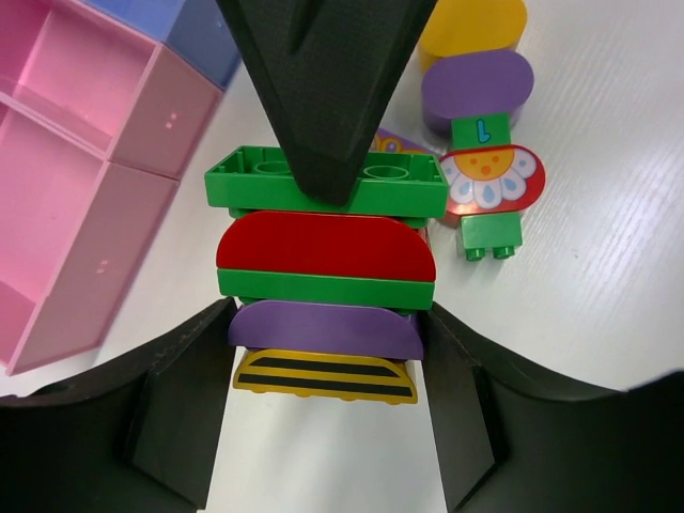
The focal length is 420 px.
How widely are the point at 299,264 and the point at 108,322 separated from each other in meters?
0.269

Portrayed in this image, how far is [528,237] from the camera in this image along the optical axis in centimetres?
27.1

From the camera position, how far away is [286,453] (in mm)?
302

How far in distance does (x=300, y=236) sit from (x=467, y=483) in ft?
0.244

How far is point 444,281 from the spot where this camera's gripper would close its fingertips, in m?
0.150

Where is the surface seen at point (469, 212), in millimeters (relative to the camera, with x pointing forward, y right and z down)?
(233, 69, -25)

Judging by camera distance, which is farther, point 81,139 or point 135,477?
point 81,139

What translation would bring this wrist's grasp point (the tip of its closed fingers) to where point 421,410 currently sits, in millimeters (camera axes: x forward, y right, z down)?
(135, 58, 86)

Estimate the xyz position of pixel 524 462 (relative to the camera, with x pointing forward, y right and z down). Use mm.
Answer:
(63, 27, 31)

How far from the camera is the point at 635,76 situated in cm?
25.8

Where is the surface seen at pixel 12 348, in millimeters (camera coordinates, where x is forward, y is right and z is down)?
(275, -221, 61)

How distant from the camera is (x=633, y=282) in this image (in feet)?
0.852

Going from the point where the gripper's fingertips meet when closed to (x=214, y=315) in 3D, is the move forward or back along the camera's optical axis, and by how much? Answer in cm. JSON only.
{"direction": "back", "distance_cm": 2.4}

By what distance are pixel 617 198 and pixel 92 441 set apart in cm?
29.5

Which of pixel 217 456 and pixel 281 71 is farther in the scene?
pixel 217 456

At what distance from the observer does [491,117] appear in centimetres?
23.7

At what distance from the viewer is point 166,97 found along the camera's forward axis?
0.258 meters

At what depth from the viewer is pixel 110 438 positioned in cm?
6.8

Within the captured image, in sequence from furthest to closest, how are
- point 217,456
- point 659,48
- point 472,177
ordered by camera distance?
point 217,456 > point 659,48 > point 472,177

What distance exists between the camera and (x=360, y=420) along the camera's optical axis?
0.292m

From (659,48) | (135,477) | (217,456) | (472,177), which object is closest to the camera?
(135,477)

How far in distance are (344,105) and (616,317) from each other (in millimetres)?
250

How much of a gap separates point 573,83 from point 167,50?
24.9 cm

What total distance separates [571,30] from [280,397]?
0.314 m

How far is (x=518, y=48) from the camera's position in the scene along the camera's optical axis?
0.887 ft

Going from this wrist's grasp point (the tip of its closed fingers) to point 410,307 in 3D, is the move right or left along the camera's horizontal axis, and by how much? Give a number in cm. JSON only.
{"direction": "right", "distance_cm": 2.6}

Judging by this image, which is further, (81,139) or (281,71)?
(81,139)
